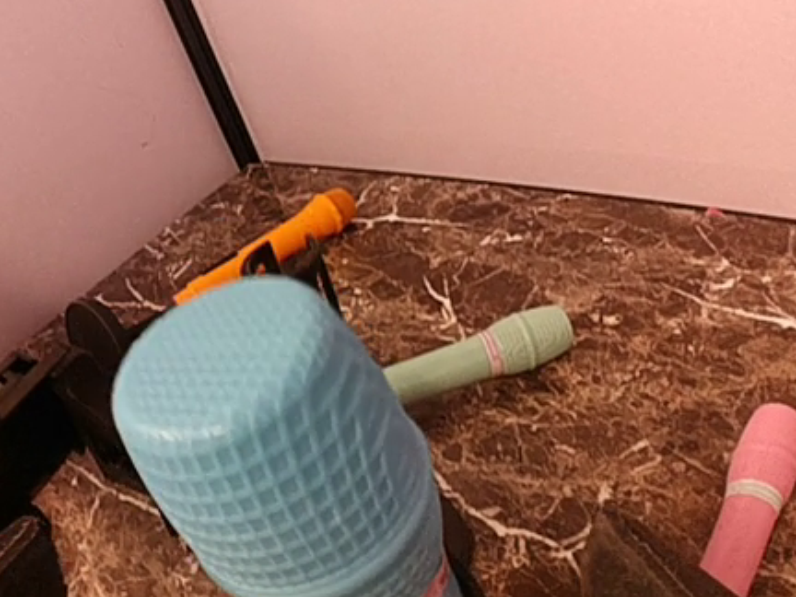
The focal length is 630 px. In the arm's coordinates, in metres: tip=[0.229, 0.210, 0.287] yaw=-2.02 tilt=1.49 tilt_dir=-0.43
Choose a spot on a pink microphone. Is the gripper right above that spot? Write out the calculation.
Pink microphone: pixel (767, 456)
Spot straight below the gripper: (324, 562)
Gap right in the image ≈ 0.192 m
Gap up in the image ≈ 0.129 m
Image right, in the arm's axes = (cos(yaw), sin(yaw)) = (cos(-2.02), sin(-2.02)) = (-0.434, -0.901)
Image up, in the arm's axes = (-sin(yaw), cos(yaw)) = (0.901, -0.434)
Move = gap right × image right + gap up × image up = 0.192 × (-0.434, -0.901) + 0.129 × (0.901, -0.434) = (0.033, -0.229) m
Goal = tip + move = (0.229, 0.210) + (0.033, -0.229) = (0.262, -0.019) m
Distance to move = √(0.033² + (-0.229)²) = 0.231 m
Lined up (within 0.02 m)? 0.231 ≥ 0.02, so no
